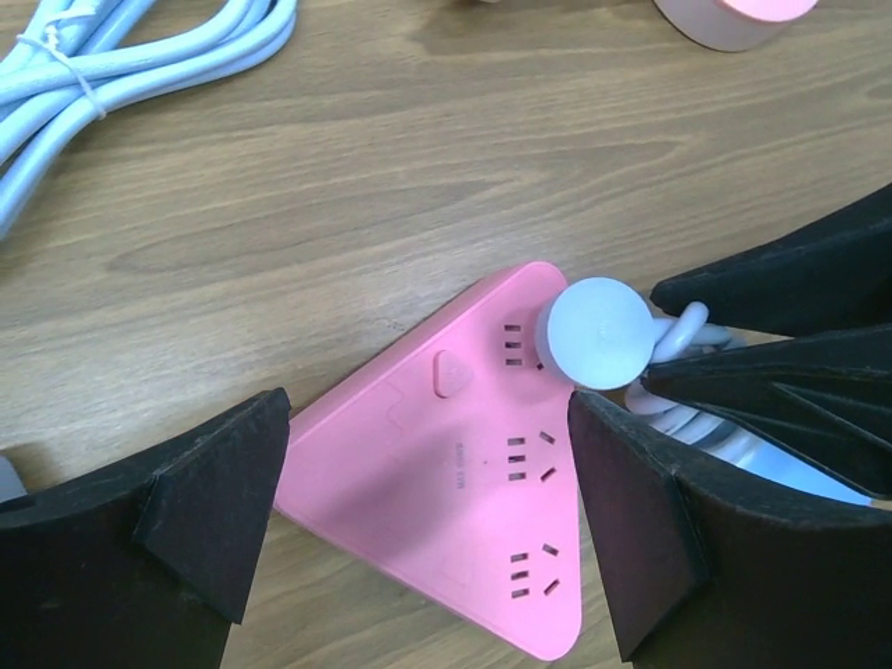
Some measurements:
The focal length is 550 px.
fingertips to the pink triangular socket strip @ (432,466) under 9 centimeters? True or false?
true

